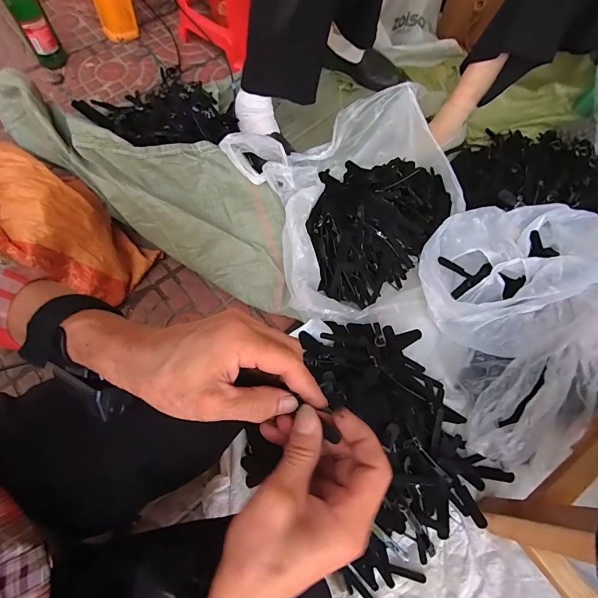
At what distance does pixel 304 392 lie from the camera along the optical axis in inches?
9.04

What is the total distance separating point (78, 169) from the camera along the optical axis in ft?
2.084

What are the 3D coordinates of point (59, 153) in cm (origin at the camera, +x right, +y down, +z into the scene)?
(-43.7, -26.2, 66.5)

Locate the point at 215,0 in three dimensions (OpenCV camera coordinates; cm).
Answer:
(-23.9, -84.5, 106.2)

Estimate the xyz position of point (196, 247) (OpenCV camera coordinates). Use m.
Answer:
(-0.185, -0.090, 0.656)

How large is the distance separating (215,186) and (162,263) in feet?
0.634

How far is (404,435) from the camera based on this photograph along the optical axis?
0.514 meters

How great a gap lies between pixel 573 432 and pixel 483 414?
124 millimetres

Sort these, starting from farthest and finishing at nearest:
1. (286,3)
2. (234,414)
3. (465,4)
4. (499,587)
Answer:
1. (465,4)
2. (286,3)
3. (499,587)
4. (234,414)

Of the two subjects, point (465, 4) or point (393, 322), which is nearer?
point (393, 322)

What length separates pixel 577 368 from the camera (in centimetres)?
51.3

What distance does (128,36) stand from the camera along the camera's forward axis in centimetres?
100.7

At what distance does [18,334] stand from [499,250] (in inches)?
26.49

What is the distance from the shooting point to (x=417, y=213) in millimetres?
677

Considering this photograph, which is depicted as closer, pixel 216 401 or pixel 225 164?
pixel 216 401

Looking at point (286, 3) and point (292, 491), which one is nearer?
point (292, 491)

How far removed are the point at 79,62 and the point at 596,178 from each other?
1228mm

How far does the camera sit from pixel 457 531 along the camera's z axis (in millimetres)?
504

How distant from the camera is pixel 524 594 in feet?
1.594

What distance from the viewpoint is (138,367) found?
21.3 centimetres

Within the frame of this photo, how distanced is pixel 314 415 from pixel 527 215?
2.141ft

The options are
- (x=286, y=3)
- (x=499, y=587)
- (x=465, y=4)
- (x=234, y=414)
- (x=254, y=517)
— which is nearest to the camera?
(x=254, y=517)

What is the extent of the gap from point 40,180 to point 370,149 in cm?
61.4
